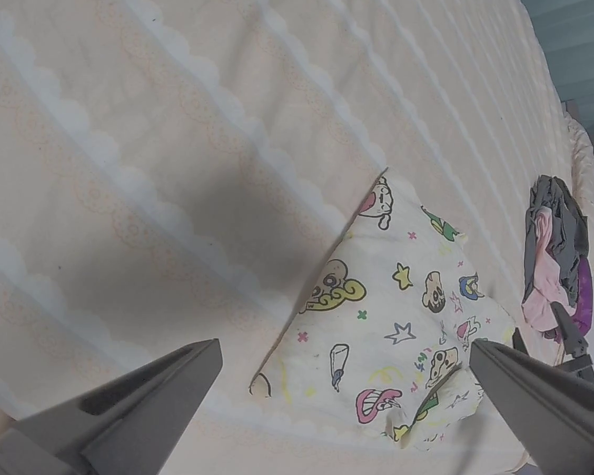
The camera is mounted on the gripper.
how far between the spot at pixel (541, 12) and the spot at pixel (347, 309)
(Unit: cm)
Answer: A straight line from the spot at pixel (541, 12) to the spot at pixel (347, 309) would be 155.4 cm long.
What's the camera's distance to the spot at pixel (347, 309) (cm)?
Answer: The spot at pixel (347, 309) sits 17.4 cm from the camera.
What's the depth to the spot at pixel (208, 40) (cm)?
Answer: Looking through the camera, the spot at pixel (208, 40) is about 15.2 cm away.
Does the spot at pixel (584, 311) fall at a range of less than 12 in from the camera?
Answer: No
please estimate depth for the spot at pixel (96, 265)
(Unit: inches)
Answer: The estimated depth of the spot at pixel (96, 265) from the camera is 5.3 in.
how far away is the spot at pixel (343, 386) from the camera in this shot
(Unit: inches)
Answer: Relative to the camera, the spot at pixel (343, 386) sits at a depth of 7.2 in.
